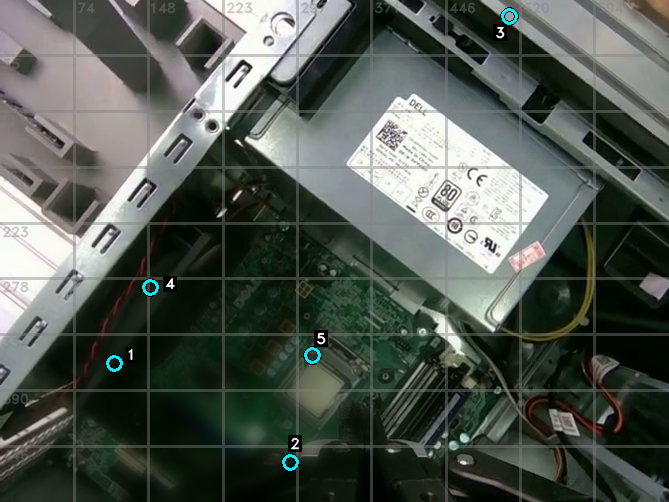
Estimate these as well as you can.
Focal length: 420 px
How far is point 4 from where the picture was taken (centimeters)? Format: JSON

{"estimate_cm": 17.0}

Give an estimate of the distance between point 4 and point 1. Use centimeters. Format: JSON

{"estimate_cm": 3.5}

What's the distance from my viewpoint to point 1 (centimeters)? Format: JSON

{"estimate_cm": 17.0}

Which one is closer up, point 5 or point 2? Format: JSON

{"estimate": "point 2"}

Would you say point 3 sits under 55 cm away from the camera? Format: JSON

{"estimate": true}

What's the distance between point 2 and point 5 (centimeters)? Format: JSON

{"estimate_cm": 20.6}

